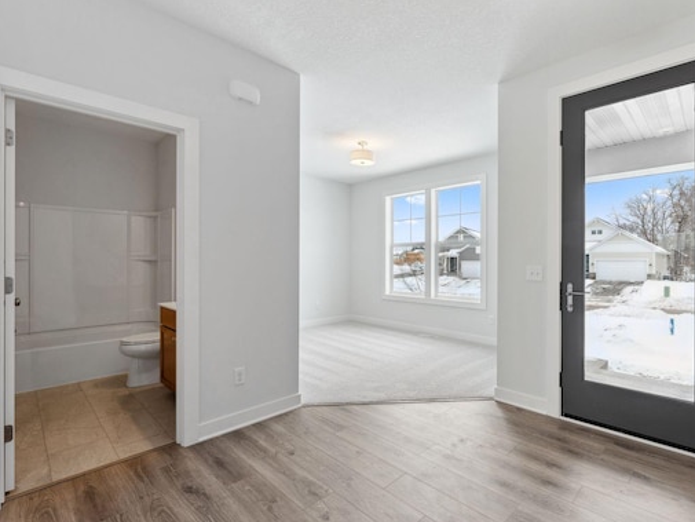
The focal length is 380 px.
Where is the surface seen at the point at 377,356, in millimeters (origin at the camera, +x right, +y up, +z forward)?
(390, -1183, 4654)

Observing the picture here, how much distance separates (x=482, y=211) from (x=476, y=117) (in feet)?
5.65

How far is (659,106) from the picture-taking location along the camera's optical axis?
2.37m

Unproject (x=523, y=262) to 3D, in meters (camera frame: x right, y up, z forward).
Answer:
(1.45, -0.01, 3.01)

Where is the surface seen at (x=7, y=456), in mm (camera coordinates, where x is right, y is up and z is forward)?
(-1716, -994, 2019)

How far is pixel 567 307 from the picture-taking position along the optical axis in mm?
2739

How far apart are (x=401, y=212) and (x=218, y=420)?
4.87 meters

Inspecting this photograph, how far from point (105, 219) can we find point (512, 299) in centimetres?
436

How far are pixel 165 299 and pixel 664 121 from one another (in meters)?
4.96

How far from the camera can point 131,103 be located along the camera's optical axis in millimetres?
2313

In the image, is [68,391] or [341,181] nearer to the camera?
[68,391]

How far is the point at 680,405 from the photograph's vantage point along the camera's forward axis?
2.23m

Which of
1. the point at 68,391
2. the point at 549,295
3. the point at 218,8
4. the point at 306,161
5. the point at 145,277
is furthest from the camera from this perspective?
the point at 306,161

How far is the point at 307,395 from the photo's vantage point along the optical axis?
336cm

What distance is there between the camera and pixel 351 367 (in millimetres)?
4226

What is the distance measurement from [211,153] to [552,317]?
276 centimetres

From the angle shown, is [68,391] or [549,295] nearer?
[549,295]

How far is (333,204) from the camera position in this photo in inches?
281

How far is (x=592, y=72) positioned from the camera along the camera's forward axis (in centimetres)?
264

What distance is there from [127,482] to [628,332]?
3.23 m

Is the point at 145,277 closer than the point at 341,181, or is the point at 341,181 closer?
the point at 145,277

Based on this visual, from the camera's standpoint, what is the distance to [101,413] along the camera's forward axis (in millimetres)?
3068

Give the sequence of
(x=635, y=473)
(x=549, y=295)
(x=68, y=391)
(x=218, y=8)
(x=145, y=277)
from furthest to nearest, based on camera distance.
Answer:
(x=145, y=277)
(x=68, y=391)
(x=549, y=295)
(x=218, y=8)
(x=635, y=473)
